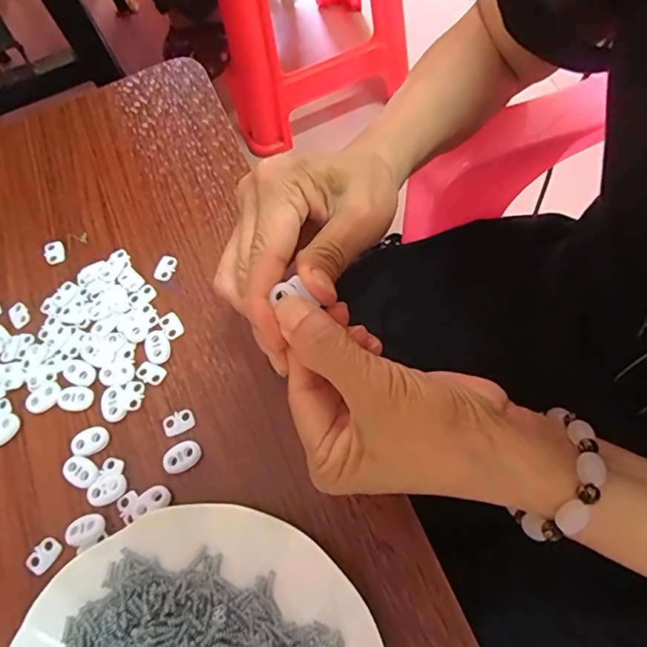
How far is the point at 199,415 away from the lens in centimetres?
30.2

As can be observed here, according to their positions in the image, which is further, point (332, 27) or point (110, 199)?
point (332, 27)

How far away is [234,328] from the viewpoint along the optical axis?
32.2 centimetres

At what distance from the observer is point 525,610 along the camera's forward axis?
0.372 metres

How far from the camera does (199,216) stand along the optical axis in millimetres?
366

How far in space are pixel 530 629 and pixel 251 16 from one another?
94.7 cm

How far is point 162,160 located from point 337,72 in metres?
0.699

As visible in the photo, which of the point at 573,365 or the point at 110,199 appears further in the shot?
the point at 110,199

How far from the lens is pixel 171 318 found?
330mm

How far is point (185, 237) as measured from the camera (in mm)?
358

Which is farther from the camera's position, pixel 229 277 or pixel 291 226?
pixel 229 277

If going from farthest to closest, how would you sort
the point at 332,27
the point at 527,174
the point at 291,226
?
the point at 332,27 → the point at 527,174 → the point at 291,226

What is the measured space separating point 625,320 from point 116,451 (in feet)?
1.141

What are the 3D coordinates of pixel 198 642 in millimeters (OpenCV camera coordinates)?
(-62, 158, 243)

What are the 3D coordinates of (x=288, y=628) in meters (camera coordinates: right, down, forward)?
(-0.017, 0.150, 0.242)

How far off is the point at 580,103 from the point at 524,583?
0.397 meters

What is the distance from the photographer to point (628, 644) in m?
0.339

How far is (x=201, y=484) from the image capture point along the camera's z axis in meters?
0.283

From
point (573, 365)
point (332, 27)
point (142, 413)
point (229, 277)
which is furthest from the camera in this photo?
point (332, 27)

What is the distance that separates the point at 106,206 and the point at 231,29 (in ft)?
2.238

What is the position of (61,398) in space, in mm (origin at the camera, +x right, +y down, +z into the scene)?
(-166, 48, 312)

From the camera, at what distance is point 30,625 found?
0.246 metres

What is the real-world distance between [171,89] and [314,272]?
0.993 ft
